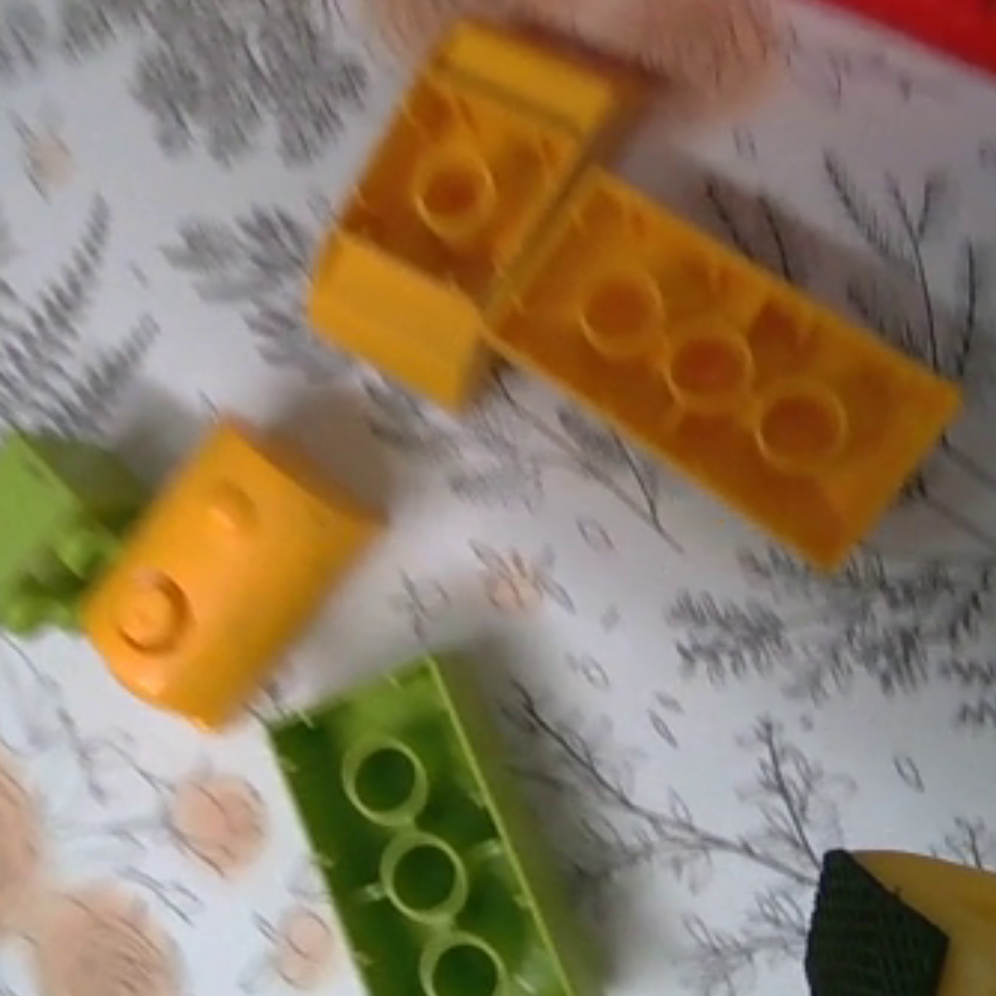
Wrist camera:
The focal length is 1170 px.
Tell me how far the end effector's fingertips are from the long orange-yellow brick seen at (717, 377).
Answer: 111mm
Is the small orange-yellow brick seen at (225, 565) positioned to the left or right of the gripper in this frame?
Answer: Left
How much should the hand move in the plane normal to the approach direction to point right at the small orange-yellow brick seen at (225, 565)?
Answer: 21mm left / 22mm down
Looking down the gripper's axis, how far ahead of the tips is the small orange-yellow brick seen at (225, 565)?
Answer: 95mm
